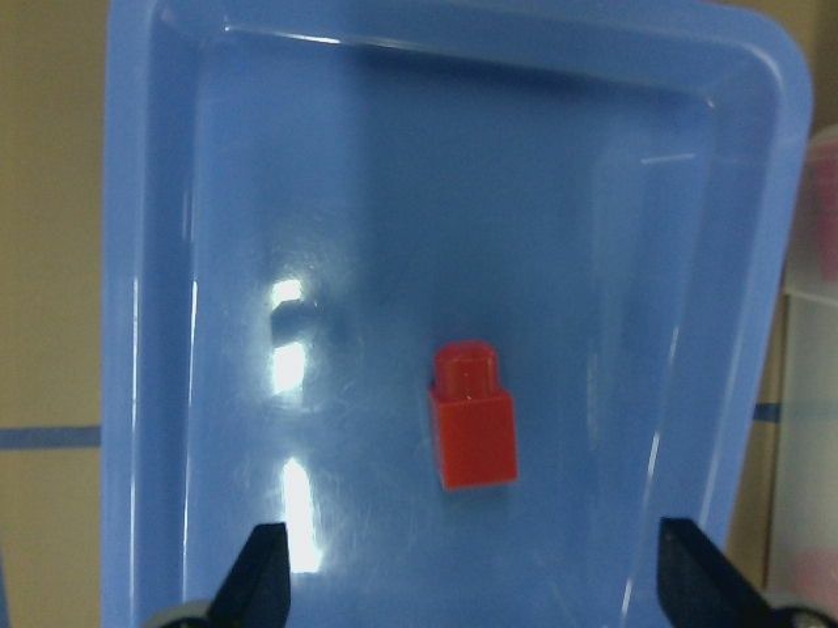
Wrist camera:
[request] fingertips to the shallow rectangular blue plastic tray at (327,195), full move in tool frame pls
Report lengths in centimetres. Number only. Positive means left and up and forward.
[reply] [+5.5, +9.8, +12.1]
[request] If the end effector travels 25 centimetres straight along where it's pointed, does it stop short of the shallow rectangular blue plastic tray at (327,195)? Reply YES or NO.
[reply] NO.
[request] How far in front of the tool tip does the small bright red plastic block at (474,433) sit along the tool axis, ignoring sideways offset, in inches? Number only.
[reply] 3.8
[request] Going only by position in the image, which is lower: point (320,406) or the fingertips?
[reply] The fingertips.
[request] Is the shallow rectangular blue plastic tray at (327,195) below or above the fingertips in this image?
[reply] Above.
